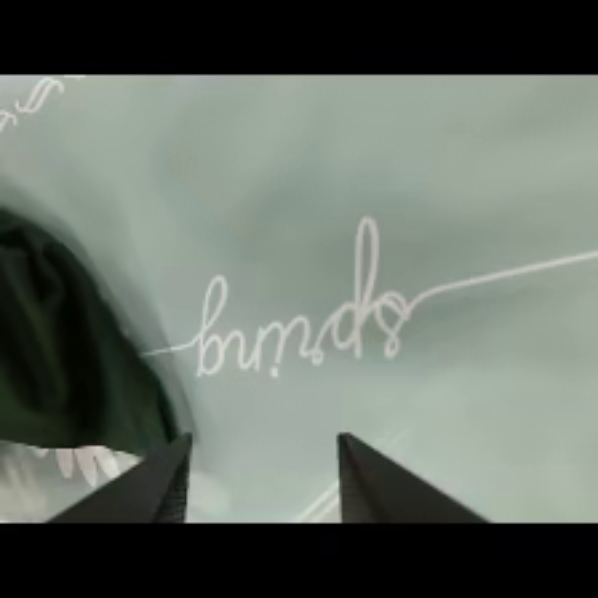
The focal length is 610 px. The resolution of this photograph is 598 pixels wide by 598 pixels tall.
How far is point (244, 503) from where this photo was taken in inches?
10.86

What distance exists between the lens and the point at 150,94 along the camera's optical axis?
0.239 m

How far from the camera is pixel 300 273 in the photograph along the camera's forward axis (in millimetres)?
224

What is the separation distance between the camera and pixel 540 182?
17.1cm

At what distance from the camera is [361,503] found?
0.548 feet

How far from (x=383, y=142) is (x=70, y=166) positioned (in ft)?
0.493

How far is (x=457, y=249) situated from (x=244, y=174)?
83 mm

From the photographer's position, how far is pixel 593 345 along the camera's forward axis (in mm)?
175

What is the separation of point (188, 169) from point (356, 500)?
0.142m

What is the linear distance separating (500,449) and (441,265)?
0.208ft

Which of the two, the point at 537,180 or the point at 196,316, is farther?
the point at 196,316

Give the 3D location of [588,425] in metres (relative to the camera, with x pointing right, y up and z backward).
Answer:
(0.098, -0.028, -0.182)

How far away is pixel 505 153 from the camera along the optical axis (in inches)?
6.85

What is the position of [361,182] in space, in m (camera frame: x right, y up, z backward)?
(0.033, 0.049, -0.200)

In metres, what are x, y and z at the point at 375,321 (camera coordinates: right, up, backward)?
(0.040, 0.004, -0.212)

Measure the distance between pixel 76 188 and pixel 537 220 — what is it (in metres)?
0.197

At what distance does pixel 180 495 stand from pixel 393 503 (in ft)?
0.204

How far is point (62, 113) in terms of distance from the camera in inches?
10.61

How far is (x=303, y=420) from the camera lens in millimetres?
243

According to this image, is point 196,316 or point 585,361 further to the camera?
point 196,316

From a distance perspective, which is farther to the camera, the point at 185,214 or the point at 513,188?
the point at 185,214
